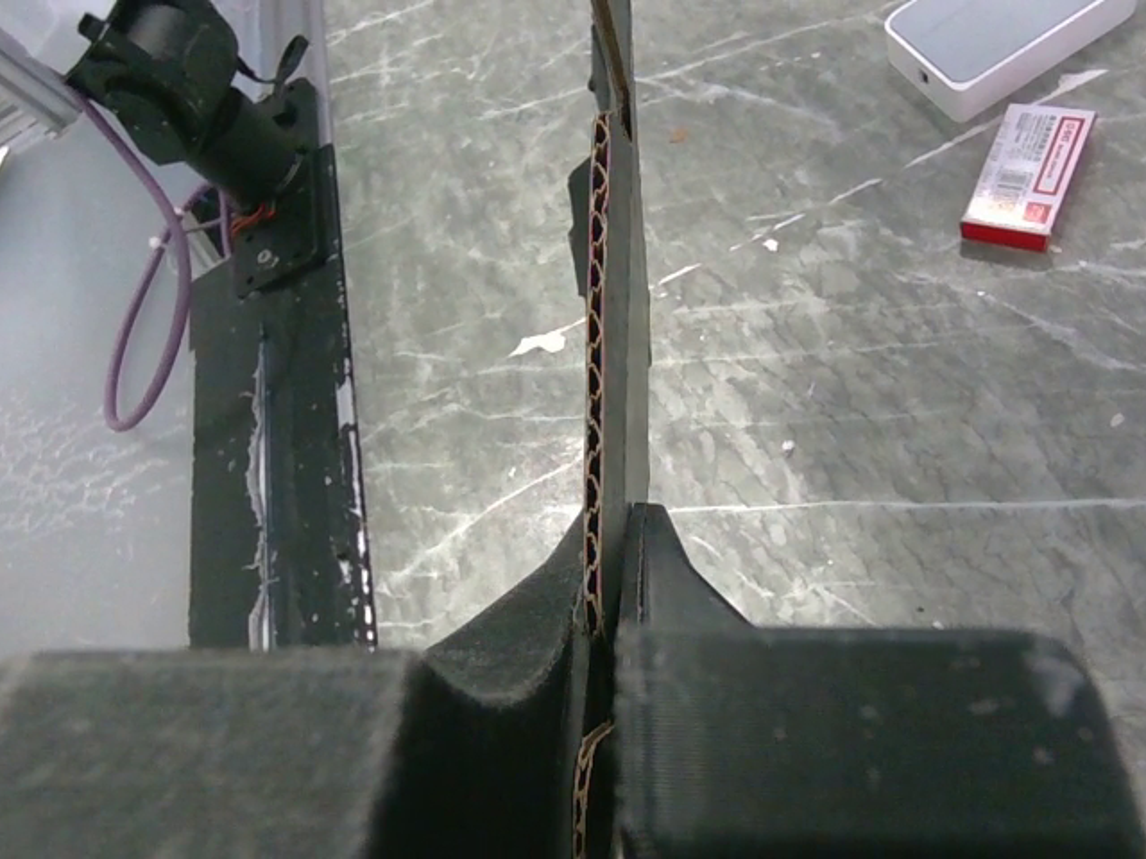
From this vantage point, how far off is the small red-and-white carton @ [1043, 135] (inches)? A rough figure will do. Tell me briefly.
The distance from the camera to the small red-and-white carton @ [1043, 135] is 14 in.

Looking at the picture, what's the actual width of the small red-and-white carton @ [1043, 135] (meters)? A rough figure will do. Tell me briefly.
Side to side, the width of the small red-and-white carton @ [1043, 135] is about 0.04 m.

